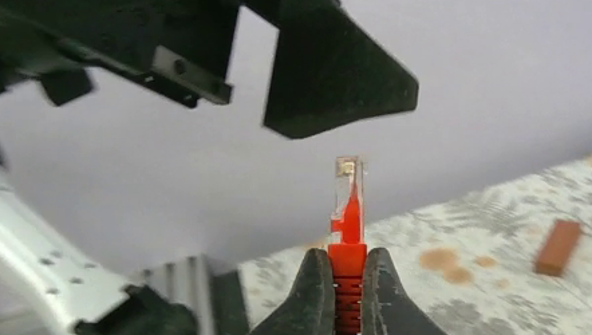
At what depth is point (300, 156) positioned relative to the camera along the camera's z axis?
0.769m

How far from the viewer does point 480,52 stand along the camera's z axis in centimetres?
76.1

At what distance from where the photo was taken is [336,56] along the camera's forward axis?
23.7 centimetres

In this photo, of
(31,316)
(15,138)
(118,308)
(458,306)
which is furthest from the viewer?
(31,316)

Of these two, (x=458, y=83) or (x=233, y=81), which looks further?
(x=458, y=83)

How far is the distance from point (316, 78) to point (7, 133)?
22.05 inches

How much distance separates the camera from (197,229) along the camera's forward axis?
0.784m

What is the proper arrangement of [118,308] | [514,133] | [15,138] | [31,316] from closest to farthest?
1. [118,308]
2. [15,138]
3. [31,316]
4. [514,133]

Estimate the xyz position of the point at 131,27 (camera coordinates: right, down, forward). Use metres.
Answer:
(-0.057, -0.049, 0.214)

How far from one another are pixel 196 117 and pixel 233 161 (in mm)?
75

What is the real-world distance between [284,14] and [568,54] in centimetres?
65.6

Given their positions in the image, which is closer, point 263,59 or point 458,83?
point 263,59

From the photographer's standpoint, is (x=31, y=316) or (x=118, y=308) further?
(x=31, y=316)

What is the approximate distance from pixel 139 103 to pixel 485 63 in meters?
0.448

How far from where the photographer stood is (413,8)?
723 mm

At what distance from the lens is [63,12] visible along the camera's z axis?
179mm

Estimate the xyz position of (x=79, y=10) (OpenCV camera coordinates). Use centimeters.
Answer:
(-6.2, -4.5, 17.5)

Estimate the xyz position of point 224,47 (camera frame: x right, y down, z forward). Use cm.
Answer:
(-3.0, -5.2, 25.8)

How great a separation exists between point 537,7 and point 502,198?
26.0cm

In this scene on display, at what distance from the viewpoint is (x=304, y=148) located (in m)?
0.765

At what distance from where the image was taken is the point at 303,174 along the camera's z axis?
77.9 cm

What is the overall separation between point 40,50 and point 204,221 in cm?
51.5

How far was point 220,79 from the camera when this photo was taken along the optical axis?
0.252m
